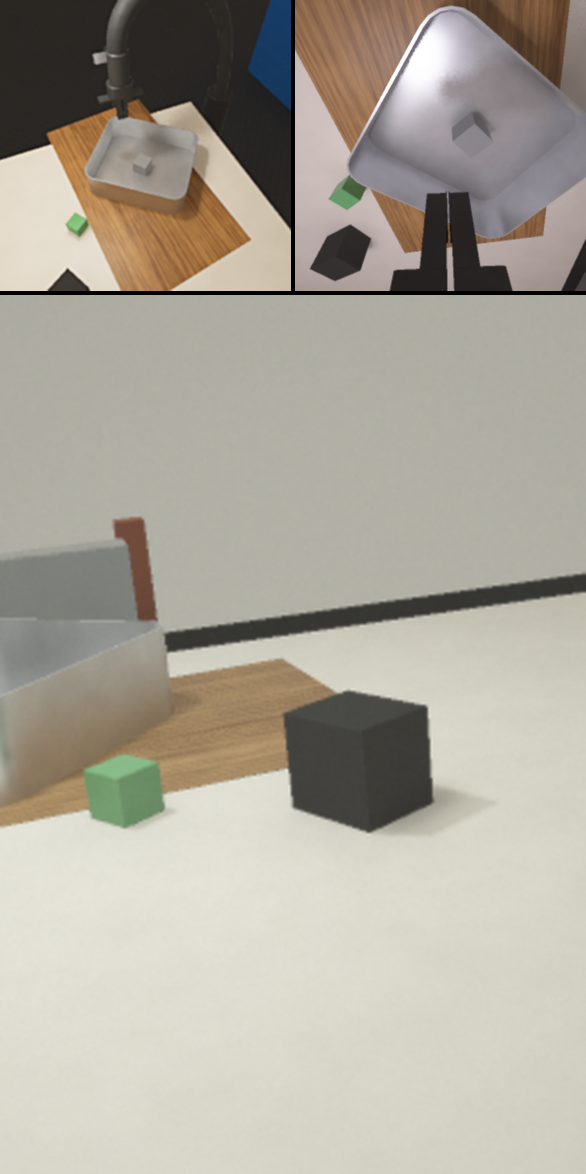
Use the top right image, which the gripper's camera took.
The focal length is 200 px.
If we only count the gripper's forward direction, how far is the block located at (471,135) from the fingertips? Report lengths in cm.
14.6 cm or so.
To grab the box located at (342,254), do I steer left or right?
Looks like left.
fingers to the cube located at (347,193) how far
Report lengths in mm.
The gap is 268 mm.
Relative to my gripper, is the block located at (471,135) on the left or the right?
Right, no doubt.
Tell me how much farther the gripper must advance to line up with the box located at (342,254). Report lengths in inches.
Around 5.7 in forward.
